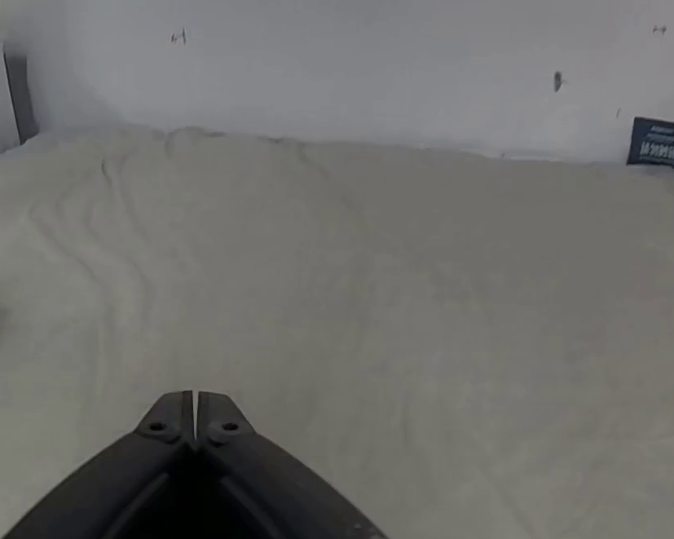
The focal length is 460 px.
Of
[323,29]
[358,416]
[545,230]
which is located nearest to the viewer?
[358,416]

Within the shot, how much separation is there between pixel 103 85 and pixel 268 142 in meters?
0.61

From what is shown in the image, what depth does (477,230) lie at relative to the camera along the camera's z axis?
0.70m

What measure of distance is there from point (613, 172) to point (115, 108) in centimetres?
137.8

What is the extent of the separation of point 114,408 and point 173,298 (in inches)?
6.81

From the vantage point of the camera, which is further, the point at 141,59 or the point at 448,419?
the point at 141,59

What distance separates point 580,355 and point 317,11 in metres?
0.93

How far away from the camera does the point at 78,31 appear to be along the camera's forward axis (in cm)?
111.2

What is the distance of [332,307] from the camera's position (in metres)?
0.53

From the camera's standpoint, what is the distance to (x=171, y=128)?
4.028 feet

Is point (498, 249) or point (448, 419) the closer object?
point (448, 419)

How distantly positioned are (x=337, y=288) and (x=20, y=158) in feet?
2.92

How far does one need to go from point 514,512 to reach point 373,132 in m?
0.96

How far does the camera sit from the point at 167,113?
120.6cm

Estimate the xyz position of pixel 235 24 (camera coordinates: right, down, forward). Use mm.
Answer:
(-236, -623, 1045)

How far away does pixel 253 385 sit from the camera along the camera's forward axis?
0.42 metres

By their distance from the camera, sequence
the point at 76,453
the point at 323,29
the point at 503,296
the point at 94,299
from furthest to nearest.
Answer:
the point at 323,29 → the point at 503,296 → the point at 94,299 → the point at 76,453

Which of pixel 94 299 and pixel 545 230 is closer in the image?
pixel 94 299

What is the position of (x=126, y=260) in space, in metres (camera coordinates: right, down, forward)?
(-0.279, -0.007, 0.575)

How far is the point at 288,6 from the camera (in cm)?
100.5

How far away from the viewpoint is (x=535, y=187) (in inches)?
34.08

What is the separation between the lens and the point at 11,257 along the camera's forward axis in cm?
55.6

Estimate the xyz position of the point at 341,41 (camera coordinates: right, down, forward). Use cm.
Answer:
(3.1, -53.9, 103.1)
